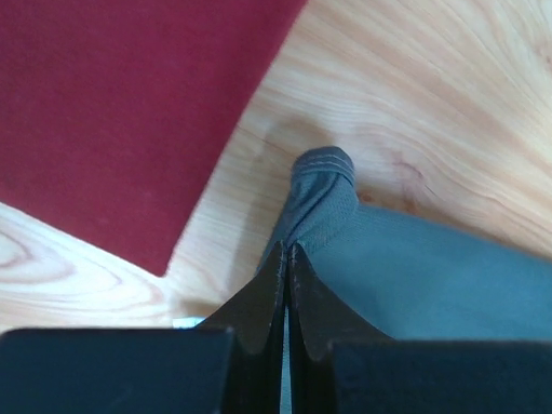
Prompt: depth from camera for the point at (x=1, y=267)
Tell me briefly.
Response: The point at (x=1, y=267) sits about 171 mm away.

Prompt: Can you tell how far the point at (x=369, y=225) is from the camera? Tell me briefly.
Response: Somewhere near 182 mm.

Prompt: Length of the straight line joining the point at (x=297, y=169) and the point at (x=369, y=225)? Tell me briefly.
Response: approx 43 mm

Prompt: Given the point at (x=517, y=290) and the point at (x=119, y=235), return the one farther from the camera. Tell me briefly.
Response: Farther: the point at (x=517, y=290)

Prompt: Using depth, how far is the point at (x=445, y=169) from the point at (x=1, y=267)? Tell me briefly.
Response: Roughly 188 mm in a straight line.

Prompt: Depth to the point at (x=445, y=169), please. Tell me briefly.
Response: It's roughly 179 mm from the lens.

